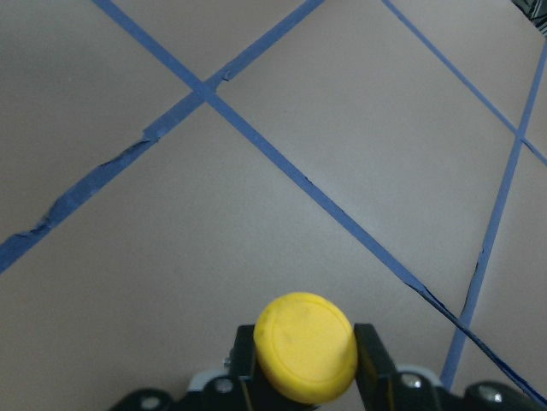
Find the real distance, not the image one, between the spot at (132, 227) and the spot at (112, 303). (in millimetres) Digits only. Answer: 39
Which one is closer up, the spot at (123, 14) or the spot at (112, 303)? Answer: spot at (112, 303)
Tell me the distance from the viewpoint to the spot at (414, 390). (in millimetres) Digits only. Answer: 108
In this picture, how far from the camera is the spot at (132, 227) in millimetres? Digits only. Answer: 205
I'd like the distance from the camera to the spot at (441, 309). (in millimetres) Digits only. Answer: 277
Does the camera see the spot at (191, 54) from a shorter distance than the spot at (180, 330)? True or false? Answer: False
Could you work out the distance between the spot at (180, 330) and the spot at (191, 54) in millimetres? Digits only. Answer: 174
